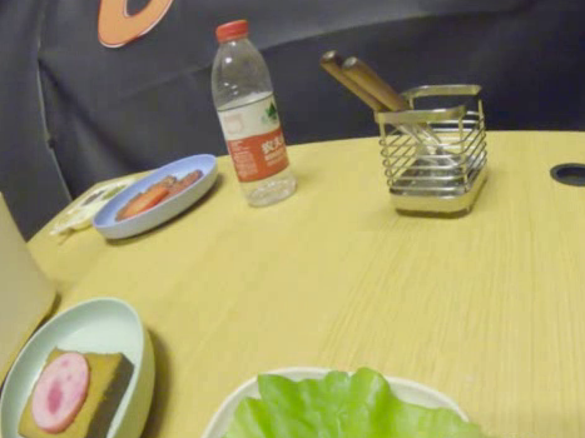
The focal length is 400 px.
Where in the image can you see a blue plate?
(157,198)

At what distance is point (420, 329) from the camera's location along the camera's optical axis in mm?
223

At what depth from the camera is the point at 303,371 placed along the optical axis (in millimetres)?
205

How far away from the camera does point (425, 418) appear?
0.487 feet

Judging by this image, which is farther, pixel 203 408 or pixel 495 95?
pixel 495 95

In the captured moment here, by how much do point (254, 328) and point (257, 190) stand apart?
220mm

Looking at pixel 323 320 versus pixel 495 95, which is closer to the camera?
pixel 323 320

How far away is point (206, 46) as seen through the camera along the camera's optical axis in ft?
2.56

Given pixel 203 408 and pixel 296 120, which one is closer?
pixel 203 408

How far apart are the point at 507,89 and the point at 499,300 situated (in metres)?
0.51

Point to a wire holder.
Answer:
(432, 149)

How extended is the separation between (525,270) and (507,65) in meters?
0.49

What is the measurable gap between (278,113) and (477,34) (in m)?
0.40

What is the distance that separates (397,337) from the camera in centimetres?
22.4

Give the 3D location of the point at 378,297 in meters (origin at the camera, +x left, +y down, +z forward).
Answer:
(-0.058, 0.061, 0.267)

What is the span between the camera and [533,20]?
49.0 cm

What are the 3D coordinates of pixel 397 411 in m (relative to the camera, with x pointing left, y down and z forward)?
(-0.040, 0.099, 0.160)

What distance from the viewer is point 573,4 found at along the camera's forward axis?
44.1cm

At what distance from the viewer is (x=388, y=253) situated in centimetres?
31.5

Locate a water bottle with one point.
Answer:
(252, 114)
